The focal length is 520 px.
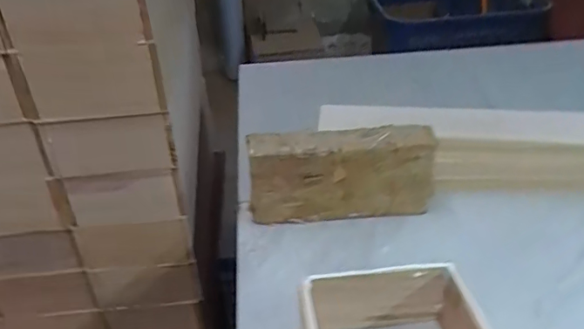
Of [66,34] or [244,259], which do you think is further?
[244,259]

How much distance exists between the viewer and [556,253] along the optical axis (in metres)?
0.56

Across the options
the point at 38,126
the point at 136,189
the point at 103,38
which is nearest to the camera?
the point at 103,38

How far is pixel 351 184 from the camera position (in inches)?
23.18

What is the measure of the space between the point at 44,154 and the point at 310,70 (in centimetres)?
48.7

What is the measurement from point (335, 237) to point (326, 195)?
0.05 metres

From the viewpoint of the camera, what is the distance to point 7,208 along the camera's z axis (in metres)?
0.60

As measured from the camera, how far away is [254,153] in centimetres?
55.8

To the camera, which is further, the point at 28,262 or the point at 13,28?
the point at 28,262

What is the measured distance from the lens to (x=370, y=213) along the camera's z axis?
0.61m

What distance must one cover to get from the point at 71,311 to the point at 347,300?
45.4cm

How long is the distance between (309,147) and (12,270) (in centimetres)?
42.1

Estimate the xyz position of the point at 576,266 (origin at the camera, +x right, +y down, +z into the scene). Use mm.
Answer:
(296, 106, 543)

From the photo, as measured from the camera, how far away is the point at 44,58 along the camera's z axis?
58.4 centimetres

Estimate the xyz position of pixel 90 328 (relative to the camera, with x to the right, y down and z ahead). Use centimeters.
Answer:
(-29.0, 23.6, 74.7)

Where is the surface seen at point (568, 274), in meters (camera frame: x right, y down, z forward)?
(0.283, 0.112, 0.534)

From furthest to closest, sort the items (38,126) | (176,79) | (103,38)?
(176,79), (38,126), (103,38)

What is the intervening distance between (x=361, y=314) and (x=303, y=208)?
0.16m

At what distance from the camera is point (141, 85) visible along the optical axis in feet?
2.09

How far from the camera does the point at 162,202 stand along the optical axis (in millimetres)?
629

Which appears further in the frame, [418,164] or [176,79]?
[176,79]

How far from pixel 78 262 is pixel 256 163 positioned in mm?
290

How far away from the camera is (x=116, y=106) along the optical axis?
698 millimetres
